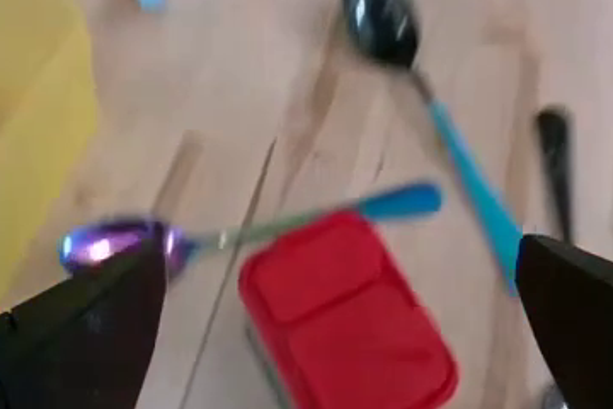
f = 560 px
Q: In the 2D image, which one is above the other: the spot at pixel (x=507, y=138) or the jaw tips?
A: The spot at pixel (x=507, y=138)
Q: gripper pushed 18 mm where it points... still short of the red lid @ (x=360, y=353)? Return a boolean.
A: True
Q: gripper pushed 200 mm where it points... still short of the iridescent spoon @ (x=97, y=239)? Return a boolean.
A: False
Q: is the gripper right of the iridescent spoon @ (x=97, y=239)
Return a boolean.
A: True
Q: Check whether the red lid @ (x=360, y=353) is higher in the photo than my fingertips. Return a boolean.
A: False
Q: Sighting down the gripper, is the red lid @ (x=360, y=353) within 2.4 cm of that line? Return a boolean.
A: False
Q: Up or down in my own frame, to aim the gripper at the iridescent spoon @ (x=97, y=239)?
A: Down
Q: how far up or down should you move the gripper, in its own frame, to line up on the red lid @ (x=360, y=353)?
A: 49 mm down
